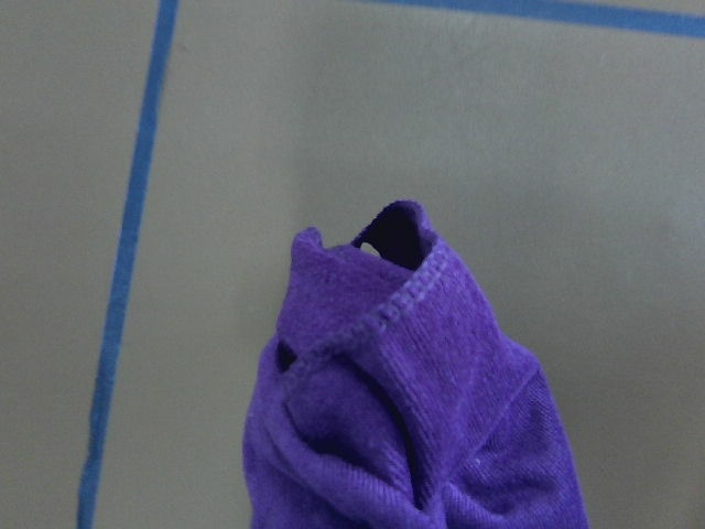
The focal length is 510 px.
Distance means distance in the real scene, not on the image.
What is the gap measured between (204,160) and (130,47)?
68mm

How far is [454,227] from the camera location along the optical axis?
23.7 centimetres

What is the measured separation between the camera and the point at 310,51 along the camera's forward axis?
9.64 inches

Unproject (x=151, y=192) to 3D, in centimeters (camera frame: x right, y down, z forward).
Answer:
(-10.0, -3.5, 25.1)

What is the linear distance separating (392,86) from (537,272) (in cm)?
11.0

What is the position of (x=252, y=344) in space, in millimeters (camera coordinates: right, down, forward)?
(-49, 39, 245)

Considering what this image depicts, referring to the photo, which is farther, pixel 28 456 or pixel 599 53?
pixel 28 456

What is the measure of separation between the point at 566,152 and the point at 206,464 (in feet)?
0.738

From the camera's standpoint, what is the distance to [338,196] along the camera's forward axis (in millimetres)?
242

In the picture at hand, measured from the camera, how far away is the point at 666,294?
22.9cm

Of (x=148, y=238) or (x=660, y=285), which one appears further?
(x=148, y=238)

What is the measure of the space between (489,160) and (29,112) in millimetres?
230

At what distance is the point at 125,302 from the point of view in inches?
9.89

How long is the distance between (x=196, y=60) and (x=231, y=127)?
0.125 feet

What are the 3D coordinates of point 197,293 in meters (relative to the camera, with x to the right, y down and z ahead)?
(-0.076, 0.015, 0.248)

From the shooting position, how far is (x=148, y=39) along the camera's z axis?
0.828 feet

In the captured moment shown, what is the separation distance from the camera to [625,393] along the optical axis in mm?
230

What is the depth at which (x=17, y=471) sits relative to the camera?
0.254 m

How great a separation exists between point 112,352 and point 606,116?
0.853 feet

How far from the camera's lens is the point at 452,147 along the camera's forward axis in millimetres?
238
